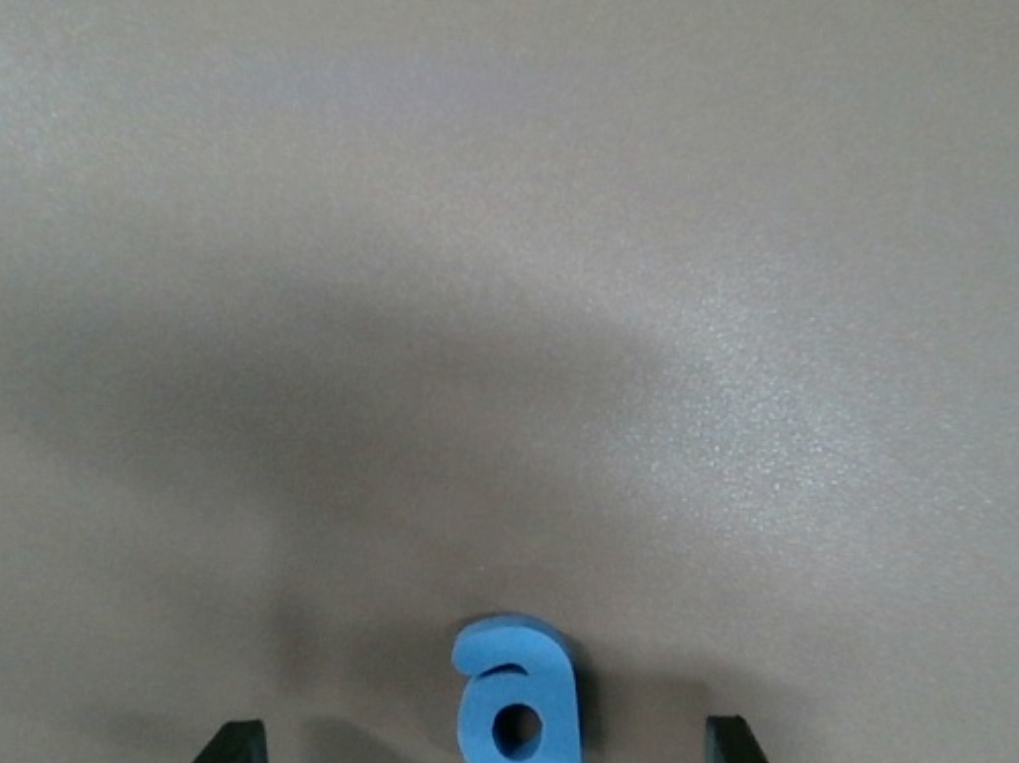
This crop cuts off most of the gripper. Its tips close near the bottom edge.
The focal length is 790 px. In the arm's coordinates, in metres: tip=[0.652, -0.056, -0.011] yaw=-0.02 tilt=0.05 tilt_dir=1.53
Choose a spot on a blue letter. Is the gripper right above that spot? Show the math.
Blue letter: pixel (515, 658)
Spot straight below the gripper: (487, 735)
Offset right in the picture ≈ 0.007 m
Offset up in the picture ≈ 0.021 m
Picture right, in the arm's axes = (cos(yaw), sin(yaw)) = (cos(-0.02), sin(-0.02)) = (1.000, -0.020)
Picture up, in the arm's axes = (-sin(yaw), cos(yaw)) = (0.020, 1.000)
Move = offset right * picture right + offset up * picture up = 0.007 * (1.000, -0.020) + 0.021 * (0.020, 1.000) = (0.007, 0.021) m
Goal = tip + move = (0.652, -0.056) + (0.007, 0.021) = (0.659, -0.035) m
Distance to move = sqrt(0.007^2 + 0.021^2) = 0.022 m
Lined up (within 0.02 m)? 0.022 >= 0.02, so no
